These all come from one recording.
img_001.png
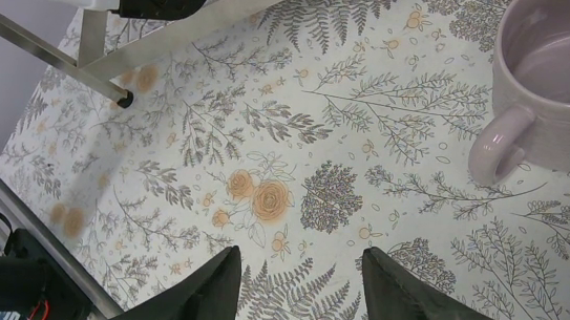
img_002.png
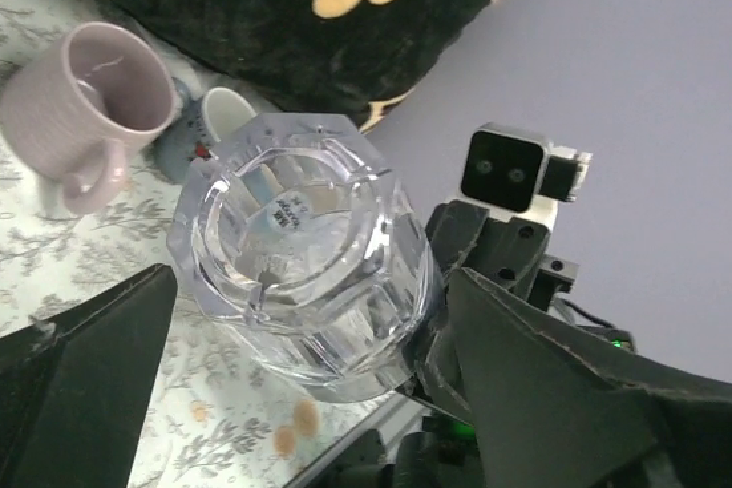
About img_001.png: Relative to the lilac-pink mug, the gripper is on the left.
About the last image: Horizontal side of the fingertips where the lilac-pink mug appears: left
